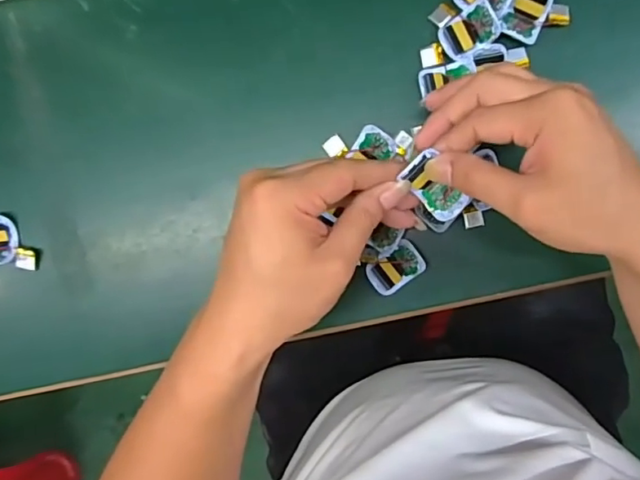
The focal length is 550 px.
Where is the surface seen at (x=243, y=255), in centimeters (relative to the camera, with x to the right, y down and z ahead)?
(-3.8, 0.9, 29.9)

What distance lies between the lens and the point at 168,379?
33.4cm

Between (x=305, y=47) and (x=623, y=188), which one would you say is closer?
(x=623, y=188)

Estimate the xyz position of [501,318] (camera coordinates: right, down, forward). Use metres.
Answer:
(0.200, 0.086, 0.575)

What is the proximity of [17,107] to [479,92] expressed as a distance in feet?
1.166

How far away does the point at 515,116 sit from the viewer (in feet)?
0.939

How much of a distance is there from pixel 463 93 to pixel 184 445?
0.263 m

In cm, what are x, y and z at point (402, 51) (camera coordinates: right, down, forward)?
(6.4, -14.2, 41.4)

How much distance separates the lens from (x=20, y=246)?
1.552ft

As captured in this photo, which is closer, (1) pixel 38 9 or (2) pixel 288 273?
(2) pixel 288 273

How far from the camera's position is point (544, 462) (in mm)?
318

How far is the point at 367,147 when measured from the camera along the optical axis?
0.419m

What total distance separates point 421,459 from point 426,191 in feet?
0.564

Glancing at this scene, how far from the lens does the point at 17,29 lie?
460 mm

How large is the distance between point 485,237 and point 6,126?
0.381 m

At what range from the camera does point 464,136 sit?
0.310 m

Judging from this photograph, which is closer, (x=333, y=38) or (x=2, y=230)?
(x=333, y=38)

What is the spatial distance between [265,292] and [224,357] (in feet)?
0.150

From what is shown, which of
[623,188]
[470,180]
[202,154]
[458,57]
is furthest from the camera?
[202,154]

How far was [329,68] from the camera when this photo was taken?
0.428 meters

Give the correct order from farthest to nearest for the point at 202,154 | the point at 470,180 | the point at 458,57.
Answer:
1. the point at 202,154
2. the point at 458,57
3. the point at 470,180

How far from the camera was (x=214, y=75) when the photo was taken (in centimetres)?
43.9

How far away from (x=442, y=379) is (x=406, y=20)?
0.936ft
